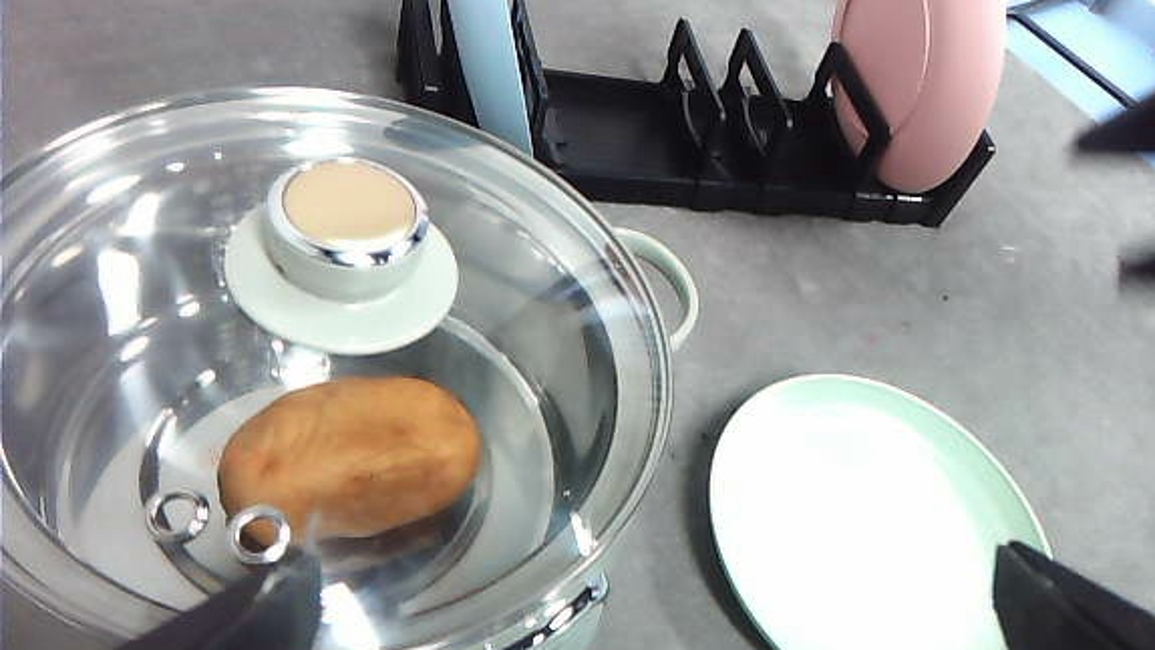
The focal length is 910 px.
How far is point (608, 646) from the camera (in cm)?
42.7
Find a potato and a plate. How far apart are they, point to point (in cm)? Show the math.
Potato: pixel (359, 457), depth ≈ 33.4 cm
Plate: pixel (860, 512), depth ≈ 52.3 cm
Offset across the image ≈ 22.8 cm
Depth offset = 52.3 - 33.4 = 18.9 cm
Straight-line distance = sqrt(offset across the image^2 + depth offset^2) = sqrt(22.8^2 + 18.9^2) = 29.6 cm
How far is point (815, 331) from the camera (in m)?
0.61
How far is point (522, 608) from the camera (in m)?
0.28
